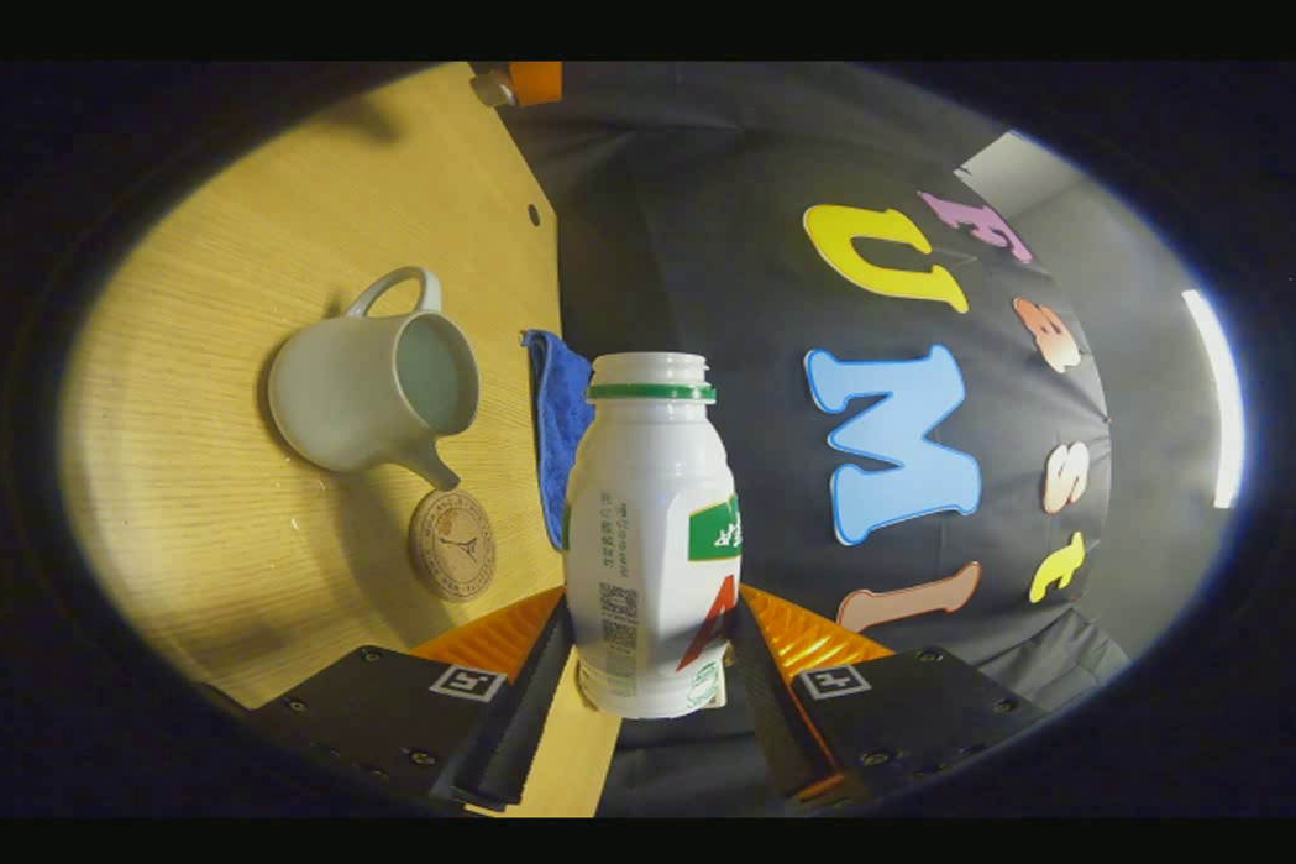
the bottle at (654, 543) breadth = 5.2cm.
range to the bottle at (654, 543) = 10.6cm.
